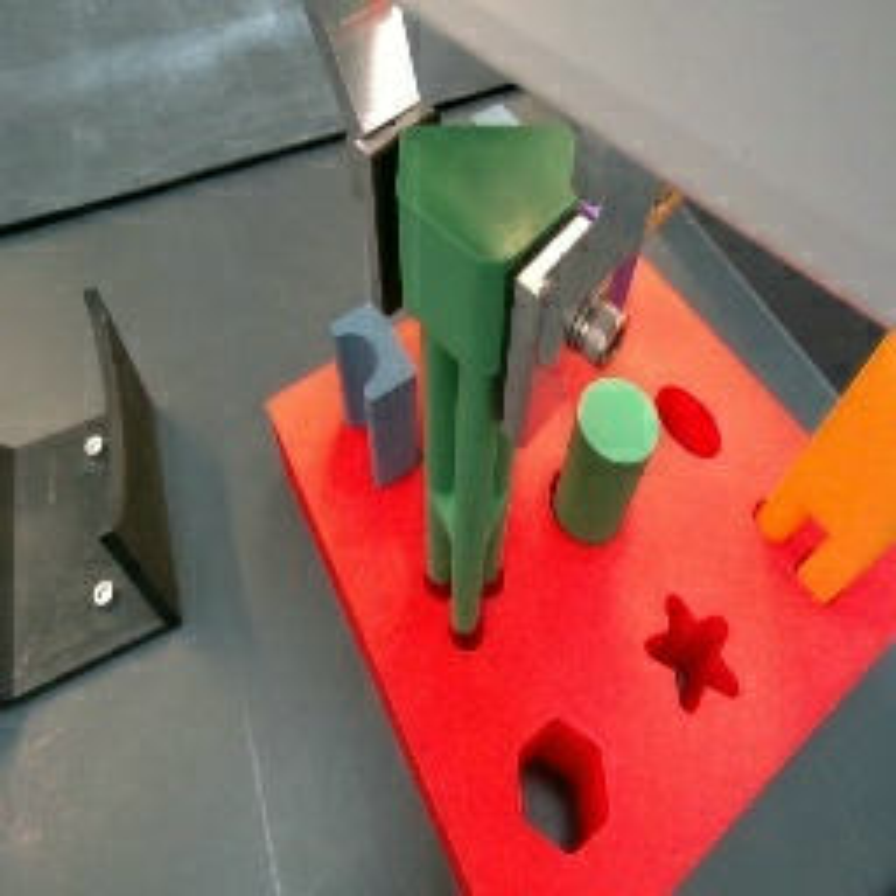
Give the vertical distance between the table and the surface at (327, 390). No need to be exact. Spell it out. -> Forty-nine millimetres.
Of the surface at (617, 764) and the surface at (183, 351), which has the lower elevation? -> The surface at (183, 351).
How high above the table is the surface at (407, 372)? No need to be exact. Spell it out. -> Ninety-nine millimetres.
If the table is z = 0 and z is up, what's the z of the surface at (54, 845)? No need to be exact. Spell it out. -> Zero millimetres.
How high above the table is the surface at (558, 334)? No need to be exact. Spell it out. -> One hundred eighty-six millimetres.
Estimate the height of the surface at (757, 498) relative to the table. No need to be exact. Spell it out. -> Forty-nine millimetres.
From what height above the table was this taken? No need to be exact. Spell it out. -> Two hundred seventy-one millimetres.
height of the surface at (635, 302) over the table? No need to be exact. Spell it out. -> Forty-eight millimetres.
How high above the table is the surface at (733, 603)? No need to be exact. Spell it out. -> Forty-nine millimetres.
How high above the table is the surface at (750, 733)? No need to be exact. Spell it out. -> Forty-nine millimetres.
